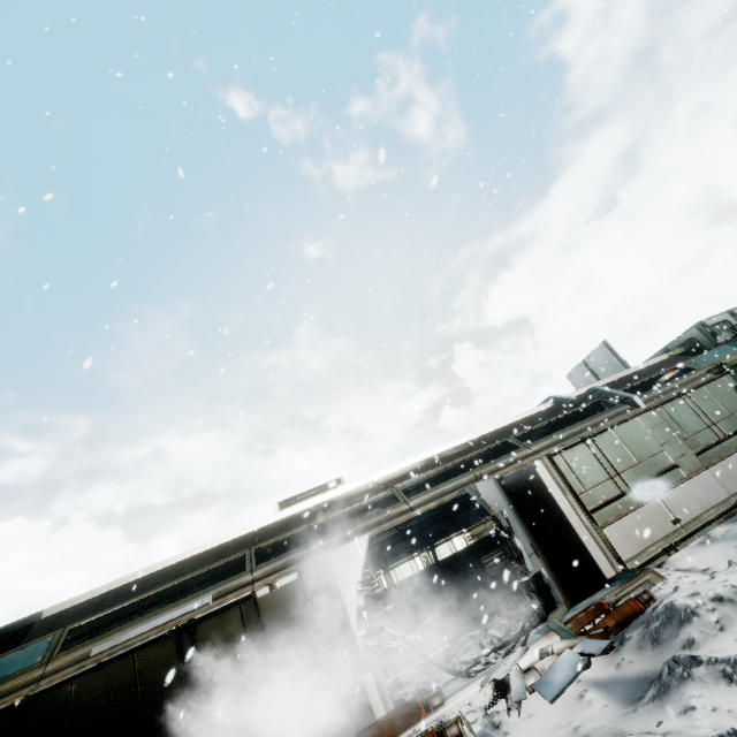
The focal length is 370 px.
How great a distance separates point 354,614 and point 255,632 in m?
1.79

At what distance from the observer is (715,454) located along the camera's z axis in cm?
938

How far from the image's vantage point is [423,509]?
8.25 metres

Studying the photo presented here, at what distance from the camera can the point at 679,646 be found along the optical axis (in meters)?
4.60

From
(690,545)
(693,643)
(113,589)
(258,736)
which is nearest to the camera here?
(693,643)

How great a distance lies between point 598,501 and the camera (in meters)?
8.43

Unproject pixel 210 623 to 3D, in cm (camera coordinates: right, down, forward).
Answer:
(-281, 453, 654)

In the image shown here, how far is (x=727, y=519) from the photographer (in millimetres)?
8508

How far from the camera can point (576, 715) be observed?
4652 millimetres

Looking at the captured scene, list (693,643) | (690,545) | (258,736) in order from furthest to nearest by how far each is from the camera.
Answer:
(690,545) > (258,736) > (693,643)

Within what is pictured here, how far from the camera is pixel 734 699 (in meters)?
3.56

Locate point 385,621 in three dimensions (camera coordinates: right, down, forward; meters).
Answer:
(0.60, 9.11, 13.28)

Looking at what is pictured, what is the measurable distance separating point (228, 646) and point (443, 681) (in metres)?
3.85

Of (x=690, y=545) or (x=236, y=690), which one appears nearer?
(x=236, y=690)

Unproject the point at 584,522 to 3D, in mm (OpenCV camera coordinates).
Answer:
(4861, 3461, 8297)

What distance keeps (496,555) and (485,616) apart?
164 inches

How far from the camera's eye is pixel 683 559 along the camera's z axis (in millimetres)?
7570

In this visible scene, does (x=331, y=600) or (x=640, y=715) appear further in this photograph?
(x=331, y=600)

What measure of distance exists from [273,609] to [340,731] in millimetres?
2124

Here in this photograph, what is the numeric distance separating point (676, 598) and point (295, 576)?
6168 mm

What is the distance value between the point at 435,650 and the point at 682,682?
27.3 feet

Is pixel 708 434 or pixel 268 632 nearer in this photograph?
pixel 268 632

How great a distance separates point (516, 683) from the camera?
534 cm
